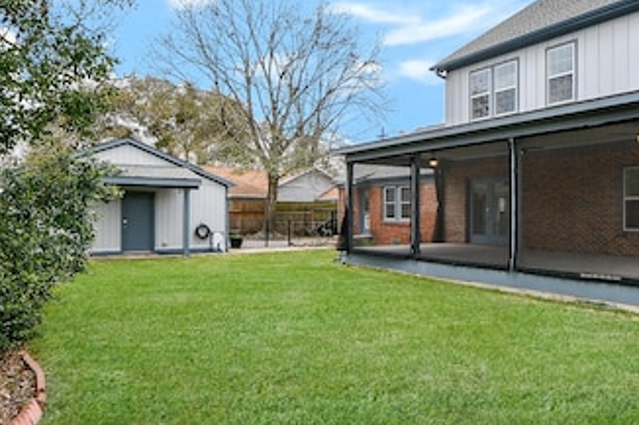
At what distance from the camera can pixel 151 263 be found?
17.3m

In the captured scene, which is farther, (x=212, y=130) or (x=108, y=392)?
(x=212, y=130)

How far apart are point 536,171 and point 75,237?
10215 millimetres

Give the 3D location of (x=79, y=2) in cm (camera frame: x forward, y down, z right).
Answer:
(1014, -324, -357)

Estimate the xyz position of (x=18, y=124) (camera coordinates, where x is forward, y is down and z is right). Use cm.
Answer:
(671, -88, -291)

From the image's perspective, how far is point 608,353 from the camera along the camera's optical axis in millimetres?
5428

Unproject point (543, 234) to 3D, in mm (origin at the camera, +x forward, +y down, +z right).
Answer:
(13514, 518, 5328)

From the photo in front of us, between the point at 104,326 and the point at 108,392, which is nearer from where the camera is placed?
the point at 108,392

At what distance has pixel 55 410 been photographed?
4762mm

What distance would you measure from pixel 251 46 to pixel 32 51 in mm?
22671

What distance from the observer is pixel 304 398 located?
4653 millimetres

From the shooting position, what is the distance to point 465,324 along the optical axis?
23.4ft

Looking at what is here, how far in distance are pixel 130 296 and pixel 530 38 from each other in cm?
989

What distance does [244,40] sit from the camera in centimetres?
2873

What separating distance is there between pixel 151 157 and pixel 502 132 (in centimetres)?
1349

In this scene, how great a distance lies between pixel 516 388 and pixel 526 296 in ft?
16.1

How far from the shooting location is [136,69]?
3058 cm

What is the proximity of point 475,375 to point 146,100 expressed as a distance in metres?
32.2

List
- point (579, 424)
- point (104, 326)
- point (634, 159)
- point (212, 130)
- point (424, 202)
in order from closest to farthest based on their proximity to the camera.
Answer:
point (579, 424) → point (104, 326) → point (634, 159) → point (424, 202) → point (212, 130)

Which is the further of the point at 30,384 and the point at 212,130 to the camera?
the point at 212,130

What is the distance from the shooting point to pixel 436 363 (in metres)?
5.42

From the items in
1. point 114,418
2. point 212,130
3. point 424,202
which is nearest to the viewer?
point 114,418

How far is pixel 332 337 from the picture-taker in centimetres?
668
